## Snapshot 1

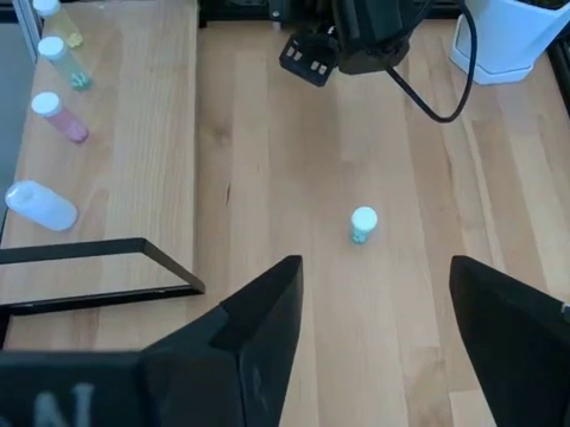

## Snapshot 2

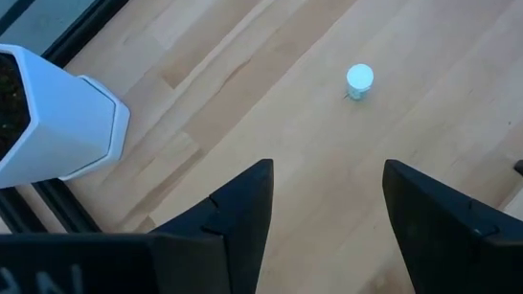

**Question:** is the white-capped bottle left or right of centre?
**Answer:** right

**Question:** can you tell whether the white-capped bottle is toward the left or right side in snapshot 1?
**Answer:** left

